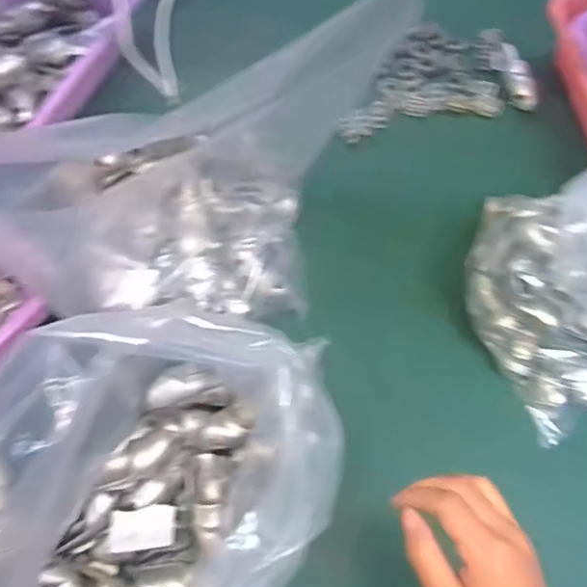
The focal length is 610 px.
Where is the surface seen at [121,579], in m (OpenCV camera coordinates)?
(-0.150, 0.254, 0.556)

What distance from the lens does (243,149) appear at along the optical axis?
71.5 centimetres

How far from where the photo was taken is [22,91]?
79.4 cm

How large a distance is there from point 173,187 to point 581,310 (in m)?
0.44

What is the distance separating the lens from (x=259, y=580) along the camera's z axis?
394 mm

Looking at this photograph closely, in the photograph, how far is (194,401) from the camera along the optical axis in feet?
1.97

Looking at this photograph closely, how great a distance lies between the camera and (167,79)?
58.8cm

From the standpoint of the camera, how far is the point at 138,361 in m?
0.56

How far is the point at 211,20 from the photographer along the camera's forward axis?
42.40 inches

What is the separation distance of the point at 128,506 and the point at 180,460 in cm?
6.0

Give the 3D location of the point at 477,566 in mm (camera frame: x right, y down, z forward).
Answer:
(96, 141, 310)

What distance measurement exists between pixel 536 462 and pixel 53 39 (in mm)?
828

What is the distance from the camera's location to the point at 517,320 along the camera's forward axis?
0.57 meters

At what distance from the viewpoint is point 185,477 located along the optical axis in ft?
1.90

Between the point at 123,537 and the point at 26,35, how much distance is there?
2.022 feet

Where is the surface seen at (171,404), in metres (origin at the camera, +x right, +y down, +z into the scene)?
(-0.114, 0.105, 0.590)

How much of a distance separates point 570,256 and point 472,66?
1.233ft
